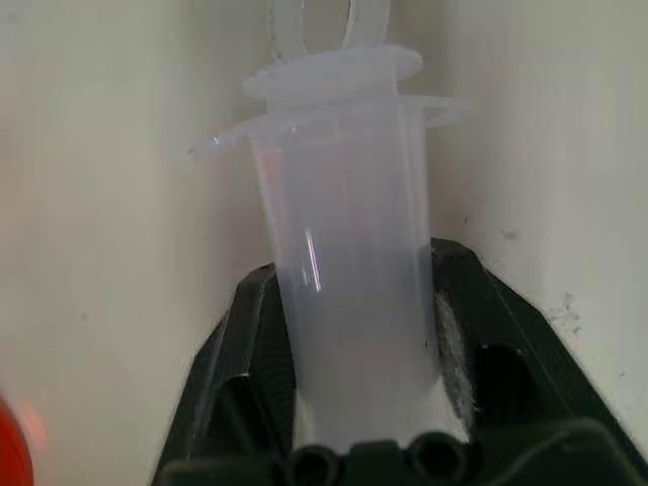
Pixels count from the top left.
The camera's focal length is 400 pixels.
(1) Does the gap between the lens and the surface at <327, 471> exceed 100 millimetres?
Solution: No
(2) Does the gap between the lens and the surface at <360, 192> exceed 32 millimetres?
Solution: Yes
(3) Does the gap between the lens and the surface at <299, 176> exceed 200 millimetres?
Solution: No
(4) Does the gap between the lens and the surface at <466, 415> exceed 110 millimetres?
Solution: No
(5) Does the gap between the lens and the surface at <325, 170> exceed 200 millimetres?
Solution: No
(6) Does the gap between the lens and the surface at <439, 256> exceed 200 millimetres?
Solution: No
